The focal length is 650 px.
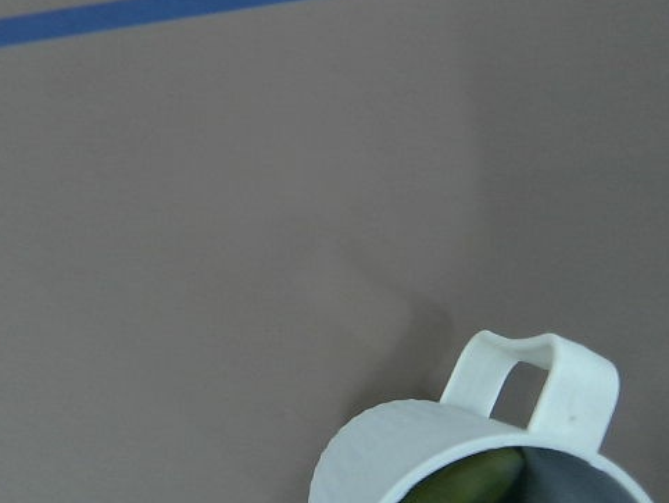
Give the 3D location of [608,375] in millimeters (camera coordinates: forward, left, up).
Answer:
(187, -77, -35)

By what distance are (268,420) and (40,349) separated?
0.09 meters

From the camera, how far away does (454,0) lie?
0.25m

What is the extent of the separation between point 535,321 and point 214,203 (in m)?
0.14

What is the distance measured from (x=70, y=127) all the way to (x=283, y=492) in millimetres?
163

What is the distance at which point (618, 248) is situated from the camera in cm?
26.7

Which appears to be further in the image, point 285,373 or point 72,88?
point 285,373

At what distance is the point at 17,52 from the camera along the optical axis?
0.742 feet

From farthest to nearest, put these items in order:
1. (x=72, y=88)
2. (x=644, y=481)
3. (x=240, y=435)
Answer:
(x=644, y=481) > (x=240, y=435) > (x=72, y=88)

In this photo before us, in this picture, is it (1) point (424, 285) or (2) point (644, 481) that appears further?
(2) point (644, 481)

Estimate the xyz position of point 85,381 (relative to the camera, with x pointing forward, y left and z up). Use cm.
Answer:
(24.1, 9.5, -5.0)

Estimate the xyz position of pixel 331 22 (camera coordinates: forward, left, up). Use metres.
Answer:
(0.241, 0.001, 0.085)

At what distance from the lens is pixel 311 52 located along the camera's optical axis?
24.2cm

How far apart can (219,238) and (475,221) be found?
100 millimetres

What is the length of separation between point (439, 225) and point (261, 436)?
0.11 m

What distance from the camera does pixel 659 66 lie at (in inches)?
10.31

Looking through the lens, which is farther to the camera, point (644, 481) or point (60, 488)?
point (644, 481)

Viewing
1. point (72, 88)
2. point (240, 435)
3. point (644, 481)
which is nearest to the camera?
point (72, 88)

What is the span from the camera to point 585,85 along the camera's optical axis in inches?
10.17

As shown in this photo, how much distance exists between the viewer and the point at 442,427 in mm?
189

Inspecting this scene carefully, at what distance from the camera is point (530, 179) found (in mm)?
259

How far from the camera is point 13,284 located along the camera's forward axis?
0.767 ft

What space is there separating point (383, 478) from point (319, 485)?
4.9 centimetres
